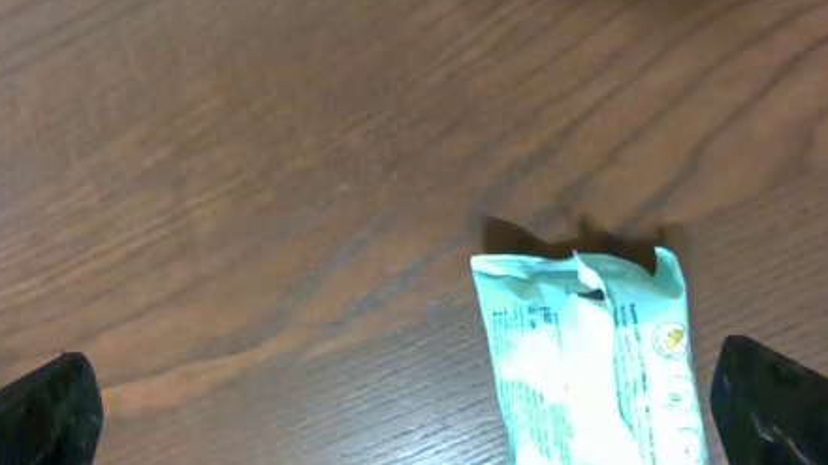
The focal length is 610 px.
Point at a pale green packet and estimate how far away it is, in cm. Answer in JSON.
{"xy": [588, 319], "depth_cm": 21.8}
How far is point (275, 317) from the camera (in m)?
0.279
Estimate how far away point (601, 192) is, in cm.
24.3
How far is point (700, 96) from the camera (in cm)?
23.4
